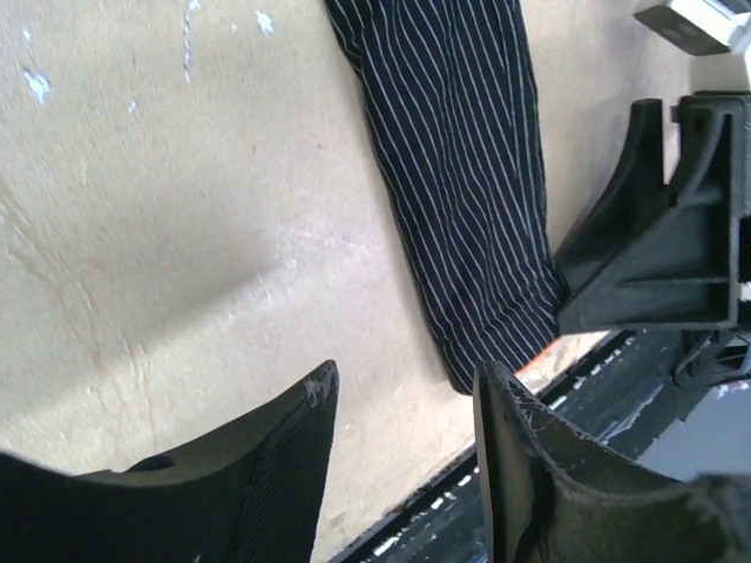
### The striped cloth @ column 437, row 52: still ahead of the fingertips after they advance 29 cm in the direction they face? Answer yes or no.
no

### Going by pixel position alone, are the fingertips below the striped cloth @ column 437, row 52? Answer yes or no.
yes

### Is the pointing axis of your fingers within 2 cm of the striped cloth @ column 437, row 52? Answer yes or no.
no

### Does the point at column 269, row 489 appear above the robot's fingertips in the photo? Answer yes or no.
no

